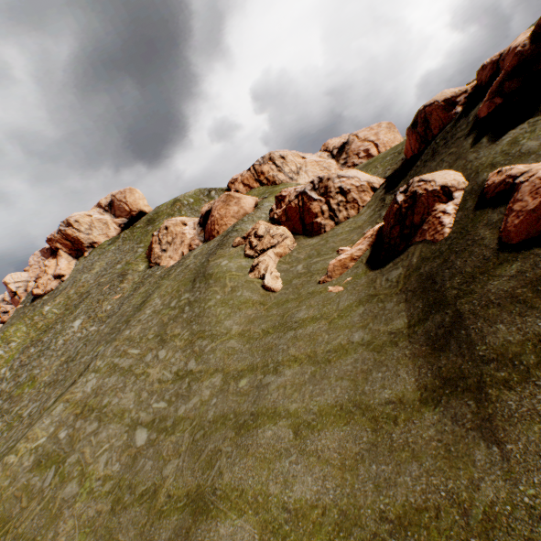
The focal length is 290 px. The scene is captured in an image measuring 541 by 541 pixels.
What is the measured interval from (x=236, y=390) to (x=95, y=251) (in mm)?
70950

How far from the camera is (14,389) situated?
3502cm

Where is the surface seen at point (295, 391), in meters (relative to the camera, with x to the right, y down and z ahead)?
(1.05, 5.15, 12.67)

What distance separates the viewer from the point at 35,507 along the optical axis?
51.0 ft

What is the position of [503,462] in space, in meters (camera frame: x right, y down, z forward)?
(4.88, 4.01, 6.25)

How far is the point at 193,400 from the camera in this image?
1663 centimetres

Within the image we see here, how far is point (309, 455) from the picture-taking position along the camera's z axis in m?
9.73

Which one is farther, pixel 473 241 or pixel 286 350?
pixel 286 350

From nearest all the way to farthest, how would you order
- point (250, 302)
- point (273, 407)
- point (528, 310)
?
point (528, 310) < point (273, 407) < point (250, 302)

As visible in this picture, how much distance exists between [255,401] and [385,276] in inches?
354

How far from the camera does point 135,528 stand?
38.1 feet

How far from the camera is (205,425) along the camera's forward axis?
14389 mm

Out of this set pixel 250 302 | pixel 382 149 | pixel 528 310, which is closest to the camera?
pixel 528 310

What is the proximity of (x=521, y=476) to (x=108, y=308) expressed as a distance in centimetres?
4644

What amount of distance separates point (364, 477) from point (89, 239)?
83.0 m

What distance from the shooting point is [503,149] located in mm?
13209

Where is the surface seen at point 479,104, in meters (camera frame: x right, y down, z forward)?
(13.43, -10.70, 18.63)

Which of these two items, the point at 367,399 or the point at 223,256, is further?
the point at 223,256

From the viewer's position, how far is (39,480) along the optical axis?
17.2 meters

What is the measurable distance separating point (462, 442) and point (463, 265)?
244 inches

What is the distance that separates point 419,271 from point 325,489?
9.21 meters

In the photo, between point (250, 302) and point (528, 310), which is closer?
point (528, 310)

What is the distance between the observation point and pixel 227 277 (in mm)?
26703
